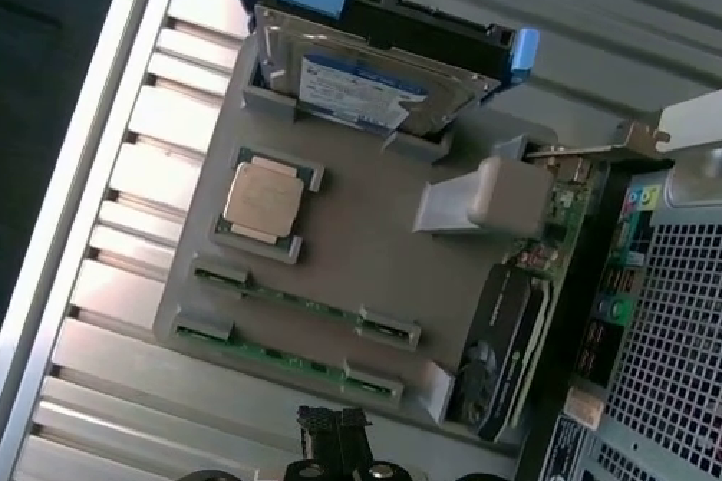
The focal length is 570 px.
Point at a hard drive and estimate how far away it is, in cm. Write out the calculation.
Pixel: (381, 63)
Edges: (250, 13), (492, 95)
Span in pixels = sqrt((492 - 250)^2 + (95 - 13)^2) = 256 px
Actual span: about 10.5 cm
Depth = focal length * actual span / span in pixels = 570 * 10.5 / 256 = 23.4 cm
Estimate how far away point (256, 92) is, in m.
0.327
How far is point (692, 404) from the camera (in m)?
0.254
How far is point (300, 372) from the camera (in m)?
0.335
